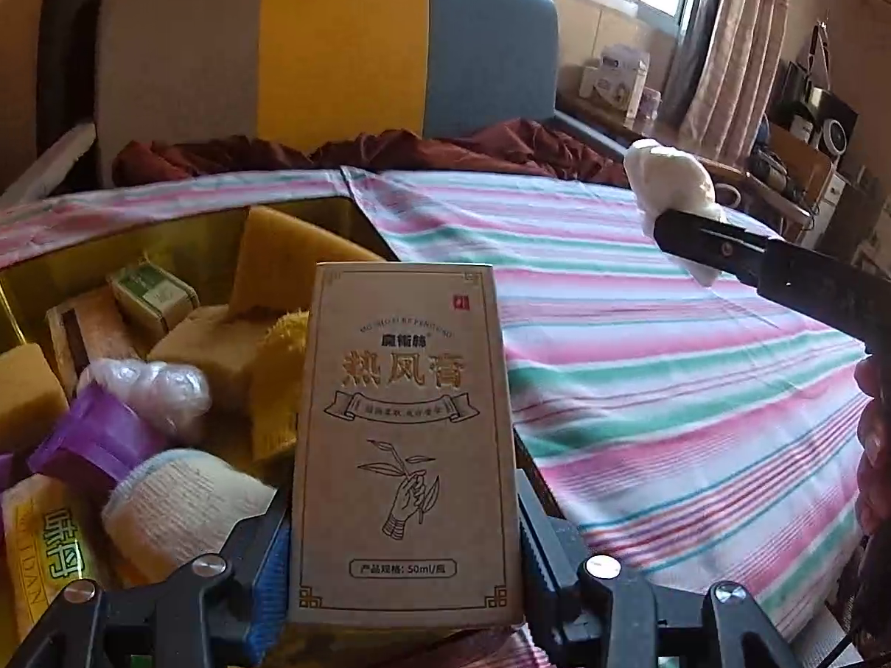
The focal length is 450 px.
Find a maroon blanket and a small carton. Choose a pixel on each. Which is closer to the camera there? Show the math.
Maroon blanket: pixel (526, 148), depth ≈ 68.8 cm
Small carton: pixel (404, 500), depth ≈ 9.6 cm
Compare the depths: 9.6 < 68.8
Closer: small carton
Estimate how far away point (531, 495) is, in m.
0.102
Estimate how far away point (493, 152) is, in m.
0.667
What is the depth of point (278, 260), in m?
0.221
